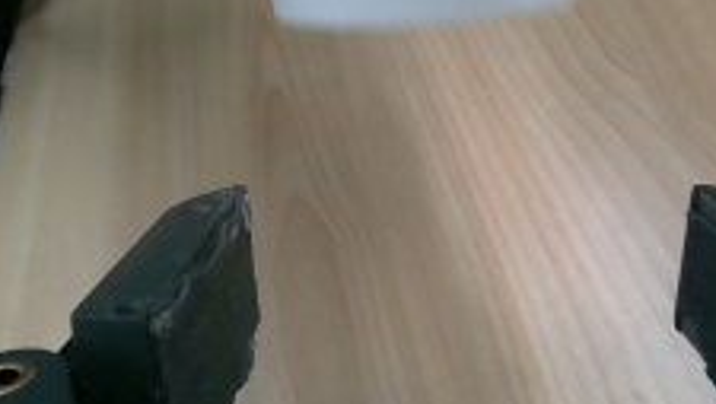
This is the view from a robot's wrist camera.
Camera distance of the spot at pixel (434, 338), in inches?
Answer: Depth: 8 in.
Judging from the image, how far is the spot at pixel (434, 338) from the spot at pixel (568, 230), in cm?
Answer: Best guess: 5 cm.
